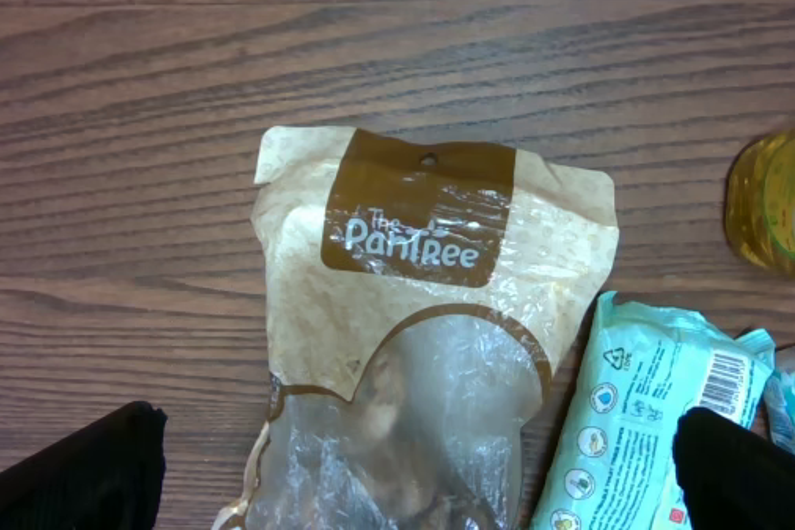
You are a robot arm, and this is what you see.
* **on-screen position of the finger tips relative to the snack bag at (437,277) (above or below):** below
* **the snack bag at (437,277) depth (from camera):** 206 mm
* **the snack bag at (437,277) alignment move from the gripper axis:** right by 1 mm and down by 26 mm
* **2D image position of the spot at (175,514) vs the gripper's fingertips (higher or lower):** lower
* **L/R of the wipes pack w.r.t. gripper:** right
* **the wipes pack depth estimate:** 212 mm
